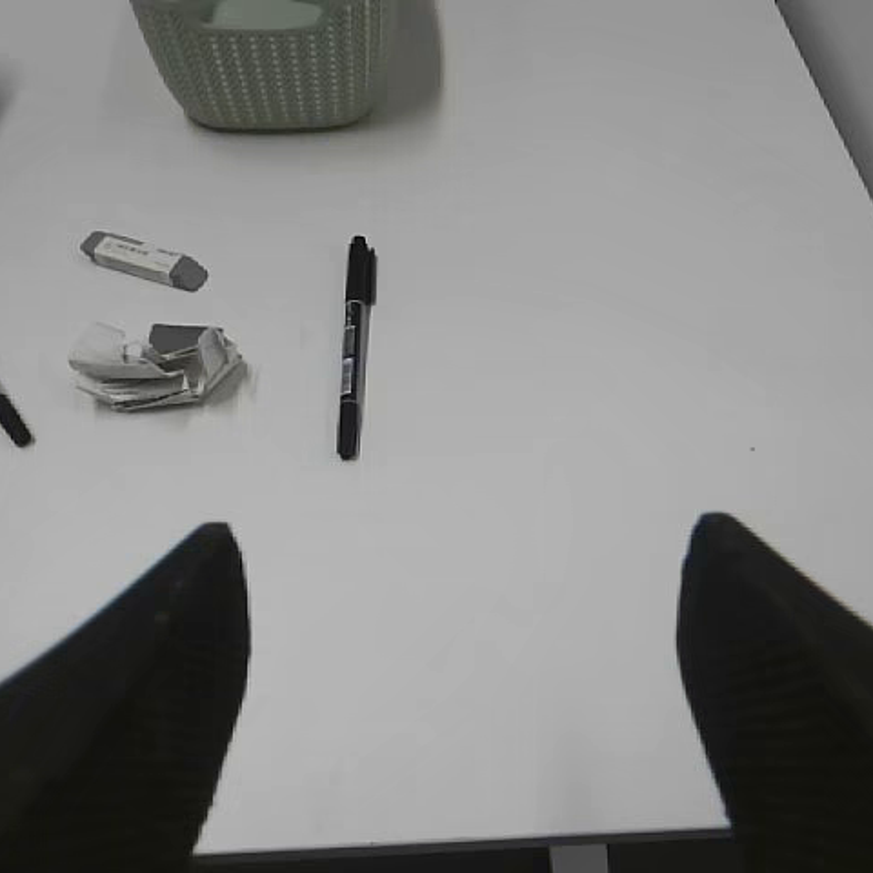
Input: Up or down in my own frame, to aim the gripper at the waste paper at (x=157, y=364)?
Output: down
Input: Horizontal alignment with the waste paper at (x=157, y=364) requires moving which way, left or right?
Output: left
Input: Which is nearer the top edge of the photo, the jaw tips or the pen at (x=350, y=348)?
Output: the pen at (x=350, y=348)
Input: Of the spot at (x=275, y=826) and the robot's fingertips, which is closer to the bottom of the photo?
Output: the spot at (x=275, y=826)
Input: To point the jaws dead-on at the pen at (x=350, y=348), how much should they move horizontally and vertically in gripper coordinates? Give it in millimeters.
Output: left: 52 mm; down: 79 mm
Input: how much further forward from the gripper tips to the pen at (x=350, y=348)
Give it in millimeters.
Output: around 301 mm
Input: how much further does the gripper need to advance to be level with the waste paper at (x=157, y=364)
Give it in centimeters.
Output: around 26.7 cm
